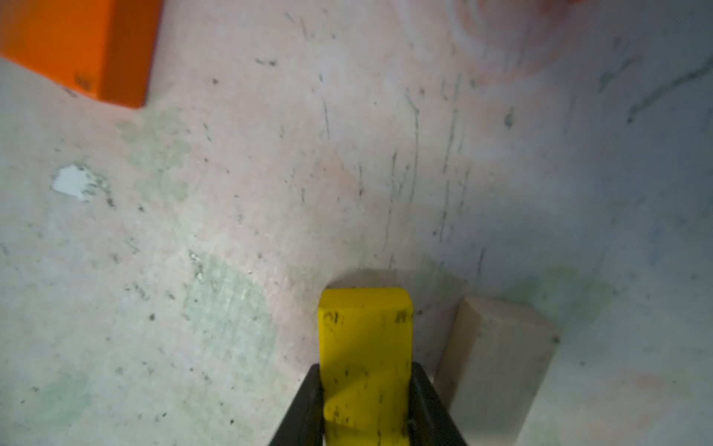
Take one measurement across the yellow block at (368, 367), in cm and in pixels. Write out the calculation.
Physical span ≈ 2.8 cm
Edge pixels: (320, 367), (410, 367)
Apparent span = 410 - 320 = 90 px
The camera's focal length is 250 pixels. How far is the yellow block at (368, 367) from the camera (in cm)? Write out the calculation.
Distance from the camera = focal length * physical span / apparent span = 250 * 2.8 / 90 = 7.8 cm
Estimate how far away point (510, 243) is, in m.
0.085
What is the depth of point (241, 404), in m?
0.103
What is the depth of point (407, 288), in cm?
9.0
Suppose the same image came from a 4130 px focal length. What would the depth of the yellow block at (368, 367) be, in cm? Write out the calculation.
Distance from the camera = focal length * physical span / apparent span = 4130 * 2.8 / 90 = 128.5 cm
